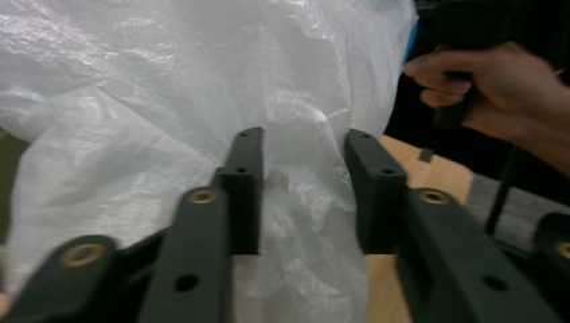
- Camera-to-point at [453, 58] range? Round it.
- 9 in
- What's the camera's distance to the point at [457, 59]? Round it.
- 9 in
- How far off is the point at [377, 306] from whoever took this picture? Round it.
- 11 in
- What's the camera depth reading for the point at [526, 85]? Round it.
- 9 in
